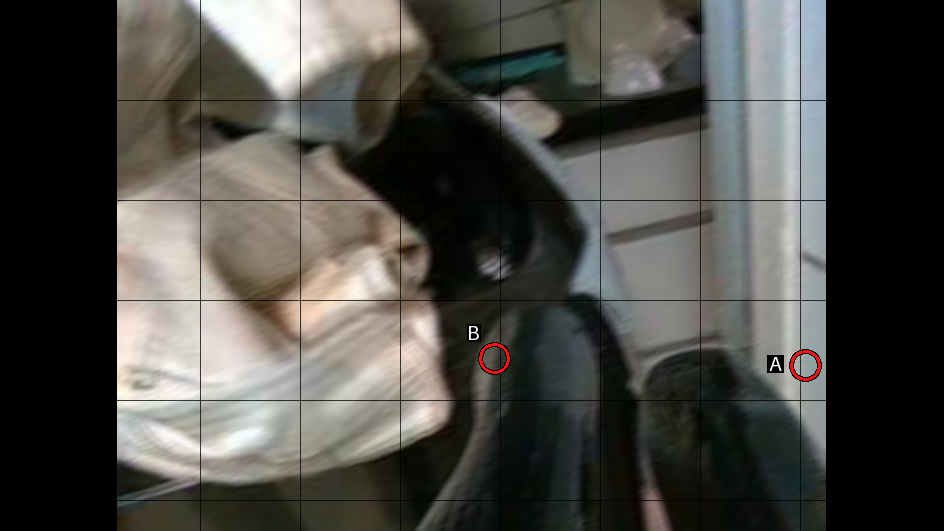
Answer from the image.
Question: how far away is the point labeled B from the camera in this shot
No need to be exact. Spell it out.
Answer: ninety-three millimetres

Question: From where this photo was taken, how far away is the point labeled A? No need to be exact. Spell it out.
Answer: three hundred fifty-eight millimetres

